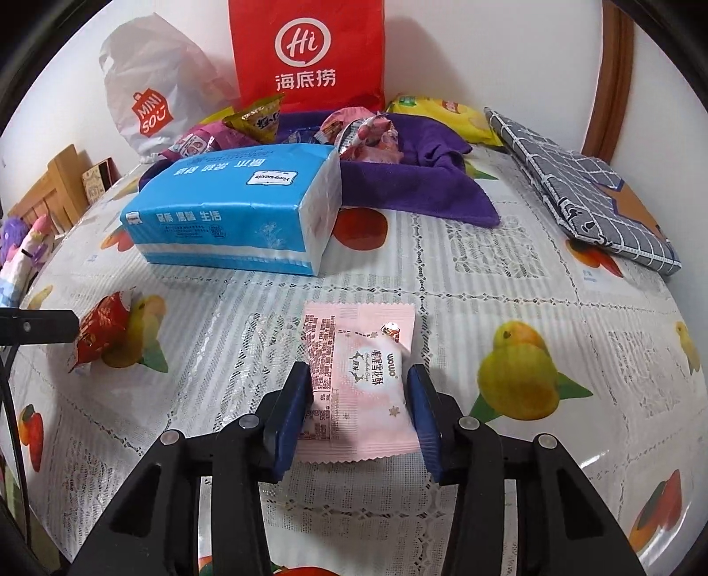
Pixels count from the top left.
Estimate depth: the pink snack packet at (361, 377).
About 105 millimeters from the camera.
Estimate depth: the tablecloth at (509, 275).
About 168 millimeters from the camera.
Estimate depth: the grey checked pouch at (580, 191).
About 231 millimeters from the camera.
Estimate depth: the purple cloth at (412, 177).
About 189 millimeters from the camera.
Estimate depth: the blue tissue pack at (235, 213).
About 128 millimeters from the camera.
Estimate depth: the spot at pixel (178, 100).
About 270 millimeters from the camera.
